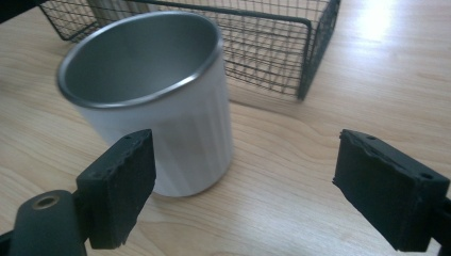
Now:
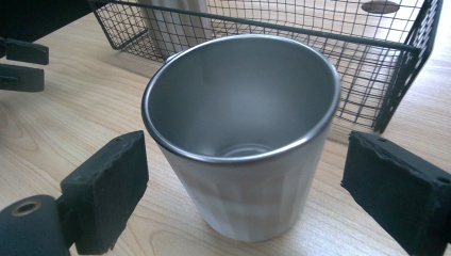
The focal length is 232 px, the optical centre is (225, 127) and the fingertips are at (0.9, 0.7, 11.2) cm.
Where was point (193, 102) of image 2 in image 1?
[122, 77]
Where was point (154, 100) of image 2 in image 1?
[75, 72]
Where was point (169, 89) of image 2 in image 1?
[93, 62]
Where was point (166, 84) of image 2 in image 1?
[88, 58]
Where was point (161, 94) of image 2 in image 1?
[83, 67]
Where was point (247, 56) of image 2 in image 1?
[164, 31]
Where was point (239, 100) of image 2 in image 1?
[158, 73]
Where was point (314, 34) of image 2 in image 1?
[231, 13]
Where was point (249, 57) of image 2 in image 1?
[166, 32]
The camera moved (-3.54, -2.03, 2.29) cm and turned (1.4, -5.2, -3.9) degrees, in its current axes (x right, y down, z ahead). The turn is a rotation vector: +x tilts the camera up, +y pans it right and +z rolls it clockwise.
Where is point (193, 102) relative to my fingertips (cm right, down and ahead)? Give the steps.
In image 1: (122, 77)
Lens distortion: small
Without the rotation = (122, 77) rotated by (-1.4, 5.2, 3.9) degrees = (150, 79)
Disparity in x = 150 - 193 = -43 px
Pixels from centre = 150 - 225 = -75 px
Depth = (focal length × move right - pixels from centre × move ahead) / disparity = (232 × (-3.54) - (-75) × 2.29) / (-43) = (-821.28 - (-171.75)) / (-43) = -649.53 / (-43) = 15.1 cm
Right of the camera = (x - centre x) × depth / focal length = (193 - 225) × 15.1 / 232 = -2.1 cm
Down from the camera = (y - centre y) × depth / focal length = (102 - 127) × 15.1 / 232 = -1.6 cm
From the fingertips = (right, down, depth) - fingertips = (-2.1, -1.6, 15.1) - (0.9, 0.7, 11.2) = (-3.0, -2.3, 3.9) cm
If I closed now, would that point be between the fingertips? no
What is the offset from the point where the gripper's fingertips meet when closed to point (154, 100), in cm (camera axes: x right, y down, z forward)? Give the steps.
In image 1: (75, 72)
Lens distortion: small
Without the rotation = (75, 72) rotated by (-1.4, 5.2, 3.9) degrees = (108, 72)
Disparity in x = 108 - 154 = -46 px
Pixels from centre = 108 - 225 = -117 px
Depth = (focal length × move right - pixels from centre × move ahead) / disparity = (232 × (-3.54) - (-117) × 2.29) / (-46) = (-821.28 - (-267.93)) / (-46) = -553.35 / (-46) = 12.0 cm
Right of the camera = (x - centre x) × depth / focal length = (154 - 225) × 12.0 / 232 = -3.7 cm
Down from the camera = (y - centre y) × depth / focal length = (100 - 127) × 12.0 / 232 = -1.4 cm
From the fingertips = (right, down, depth) - fingertips = (-3.7, -1.4, 12.0) - (0.9, 0.7, 11.2) = (-4.6, -2.1, 0.8) cm
If I closed now, would that point be between the fingertips? maybe
